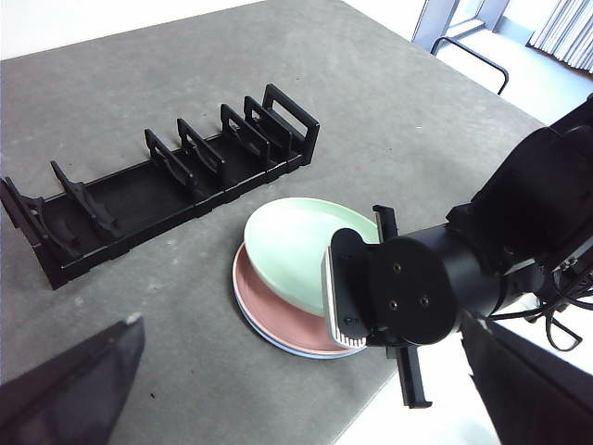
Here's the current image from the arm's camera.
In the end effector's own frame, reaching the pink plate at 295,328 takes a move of 0.011 metres to the left, 0.213 metres down and 0.306 metres forward.
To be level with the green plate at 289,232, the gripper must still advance 0.405 metres.
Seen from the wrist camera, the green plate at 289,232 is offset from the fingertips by 0.020 metres to the left.
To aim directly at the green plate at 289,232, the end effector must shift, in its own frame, down.
